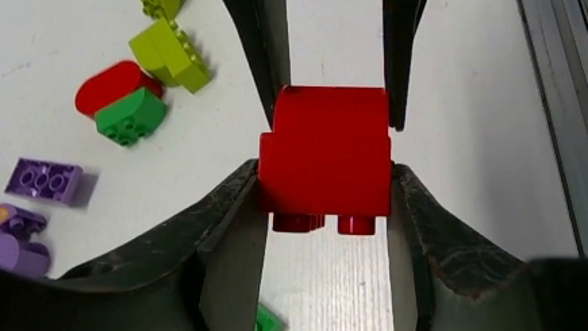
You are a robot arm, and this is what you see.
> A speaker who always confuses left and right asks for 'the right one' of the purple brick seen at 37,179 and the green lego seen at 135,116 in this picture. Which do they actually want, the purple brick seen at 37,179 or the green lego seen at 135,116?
the purple brick
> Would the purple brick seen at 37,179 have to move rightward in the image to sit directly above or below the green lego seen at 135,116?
yes
